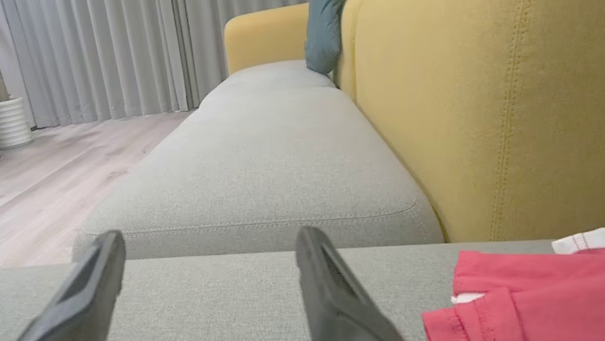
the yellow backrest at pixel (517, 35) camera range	503 millimetres
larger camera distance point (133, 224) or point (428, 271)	point (133, 224)
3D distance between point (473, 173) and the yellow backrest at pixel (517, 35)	164 millimetres
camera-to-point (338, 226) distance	602 millimetres
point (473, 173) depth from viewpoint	583 millimetres
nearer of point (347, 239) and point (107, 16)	point (347, 239)
